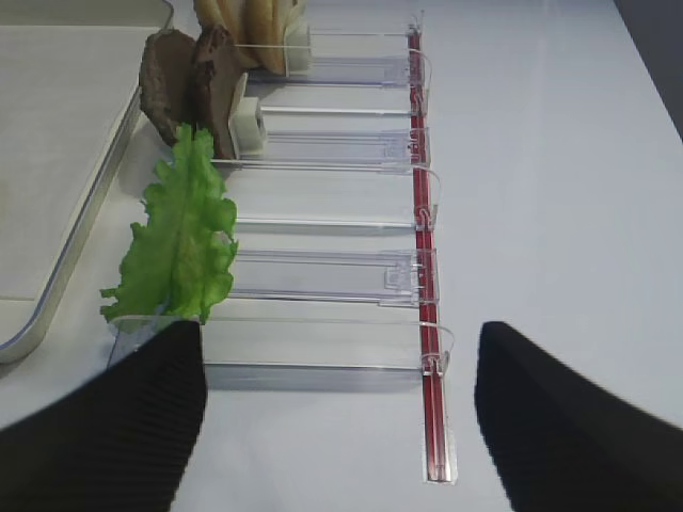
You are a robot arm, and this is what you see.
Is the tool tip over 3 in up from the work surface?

yes

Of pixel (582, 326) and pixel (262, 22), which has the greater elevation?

pixel (262, 22)

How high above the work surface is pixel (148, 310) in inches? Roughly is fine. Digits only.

2

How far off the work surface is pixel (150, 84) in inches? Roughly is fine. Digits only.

3

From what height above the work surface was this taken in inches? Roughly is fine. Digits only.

11

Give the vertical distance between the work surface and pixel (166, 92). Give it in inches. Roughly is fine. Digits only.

3

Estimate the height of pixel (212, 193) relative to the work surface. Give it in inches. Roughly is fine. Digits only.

4

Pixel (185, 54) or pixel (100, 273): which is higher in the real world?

pixel (185, 54)

